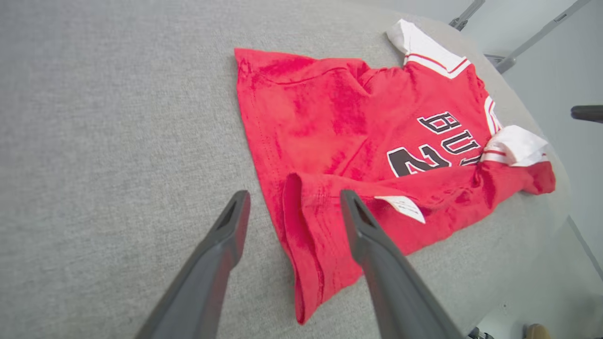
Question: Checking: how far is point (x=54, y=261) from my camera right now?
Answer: About 4.7 inches from the camera.

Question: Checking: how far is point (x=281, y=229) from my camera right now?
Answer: About 6.7 inches from the camera.

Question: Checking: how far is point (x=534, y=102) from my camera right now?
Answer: About 38.0 inches from the camera.

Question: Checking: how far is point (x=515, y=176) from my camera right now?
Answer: About 11.2 inches from the camera.

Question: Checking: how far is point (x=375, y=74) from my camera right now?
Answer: About 10.6 inches from the camera.

